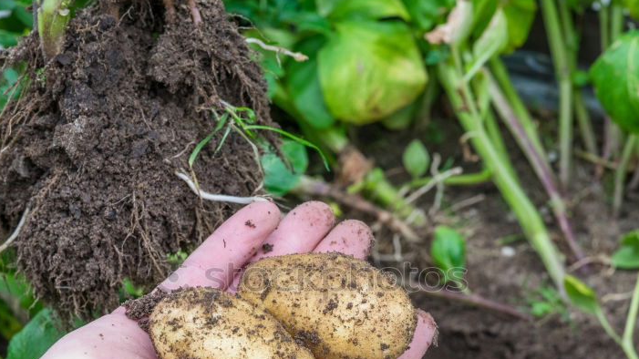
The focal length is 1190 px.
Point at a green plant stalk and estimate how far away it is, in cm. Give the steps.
Location: (502, 171)
Opposite edges: (440, 64), (562, 292)
Span in pixels = √((562 - 440)² + (292 - 64)²) = 259 px
Physical span ≈ 17.2 cm
Depth = focal length × physical span / span in pixels = 1190 × 17.2 / 259 = 79.0 cm
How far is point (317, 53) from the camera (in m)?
0.81
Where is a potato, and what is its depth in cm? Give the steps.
Location: (334, 307)
Opposite edges: (244, 271), (410, 338)
Span in pixels = √((410 - 244)² + (338 - 271)²) = 179 px
Physical span ≈ 8.3 cm
Depth = focal length × physical span / span in pixels = 1190 × 8.3 / 179 = 55.2 cm
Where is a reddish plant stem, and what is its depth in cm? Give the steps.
Location: (536, 164)
Opposite edges: (487, 73), (583, 257)
Span in pixels = √((583 - 487)² + (257 - 73)²) = 208 px
Physical span ≈ 14.2 cm
Depth = focal length × physical span / span in pixels = 1190 × 14.2 / 208 = 81.2 cm
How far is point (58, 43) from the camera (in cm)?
53.9
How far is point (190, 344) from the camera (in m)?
0.52
